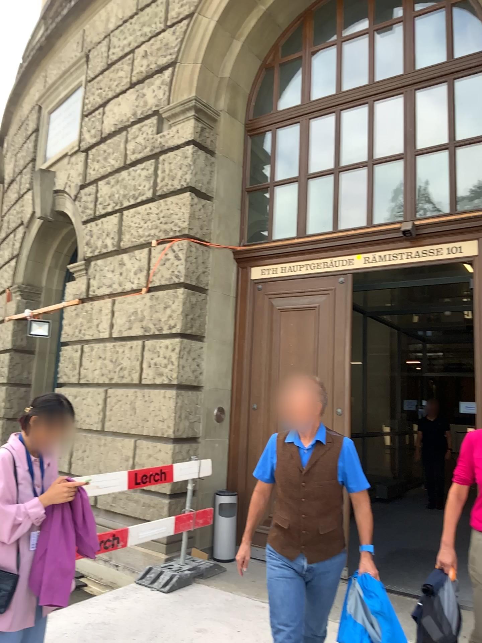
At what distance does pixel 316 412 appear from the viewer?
2719mm

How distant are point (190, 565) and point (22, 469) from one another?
9.94 ft

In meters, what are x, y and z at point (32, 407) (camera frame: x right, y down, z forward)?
(-0.91, 0.38, 2.33)

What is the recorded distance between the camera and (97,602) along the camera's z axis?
4.06m

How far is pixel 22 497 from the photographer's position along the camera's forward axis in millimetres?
2234

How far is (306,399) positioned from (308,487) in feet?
1.41

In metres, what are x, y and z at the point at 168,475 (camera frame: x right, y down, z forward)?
(-0.62, 1.31, 4.51)

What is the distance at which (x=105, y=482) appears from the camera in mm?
4059

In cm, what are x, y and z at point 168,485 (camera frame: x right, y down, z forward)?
(-62, 139, 450)

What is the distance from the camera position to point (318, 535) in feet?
8.66

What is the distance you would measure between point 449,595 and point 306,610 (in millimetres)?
737

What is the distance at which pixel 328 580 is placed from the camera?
2.68m

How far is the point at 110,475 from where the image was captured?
4.17m

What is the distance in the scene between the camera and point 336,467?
2680mm

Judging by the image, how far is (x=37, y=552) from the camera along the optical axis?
218 centimetres

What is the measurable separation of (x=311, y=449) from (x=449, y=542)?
0.88 meters
